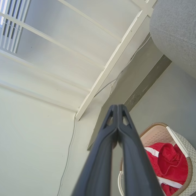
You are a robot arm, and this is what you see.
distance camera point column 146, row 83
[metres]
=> 0.738 metres
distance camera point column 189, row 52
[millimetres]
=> 233 millimetres
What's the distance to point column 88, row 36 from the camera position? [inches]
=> 31.8 inches
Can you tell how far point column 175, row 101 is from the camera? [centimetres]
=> 53.5 centimetres
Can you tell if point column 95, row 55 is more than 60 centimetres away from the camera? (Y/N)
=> Y
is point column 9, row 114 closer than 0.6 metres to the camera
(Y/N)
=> N
